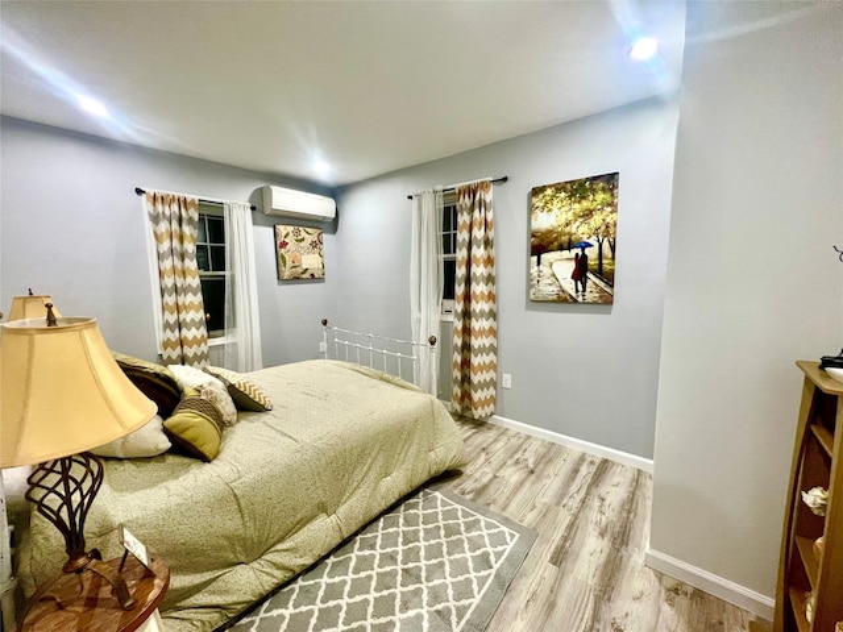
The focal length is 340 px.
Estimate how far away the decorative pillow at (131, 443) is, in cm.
140.3
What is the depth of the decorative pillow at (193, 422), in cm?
145.6
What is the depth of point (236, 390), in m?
1.933
